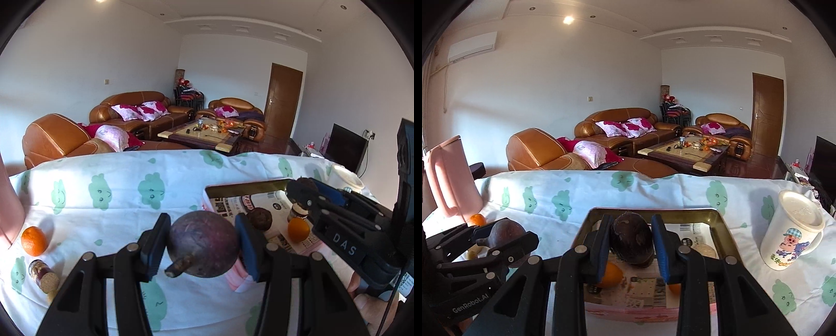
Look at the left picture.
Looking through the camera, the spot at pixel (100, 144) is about 90 centimetres away.
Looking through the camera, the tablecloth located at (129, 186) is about 24 centimetres away.
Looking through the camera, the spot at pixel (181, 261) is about 8 centimetres away.
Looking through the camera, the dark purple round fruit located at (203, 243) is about 8 centimetres away.
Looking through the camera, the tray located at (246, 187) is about 27 centimetres away.
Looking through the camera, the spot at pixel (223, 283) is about 15 centimetres away.
